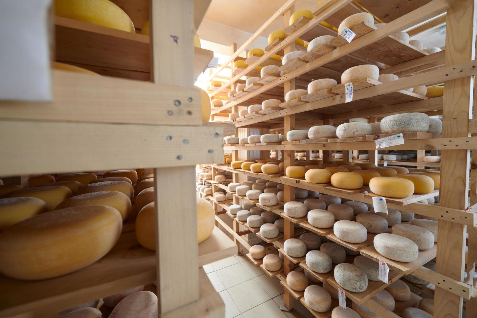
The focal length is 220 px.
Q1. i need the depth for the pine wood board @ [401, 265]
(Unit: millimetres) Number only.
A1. 1138

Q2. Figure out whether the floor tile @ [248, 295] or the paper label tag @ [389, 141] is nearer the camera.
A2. paper label tag

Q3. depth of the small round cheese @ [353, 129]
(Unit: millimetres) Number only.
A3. 1308

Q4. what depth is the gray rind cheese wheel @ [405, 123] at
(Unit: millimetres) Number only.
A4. 1112

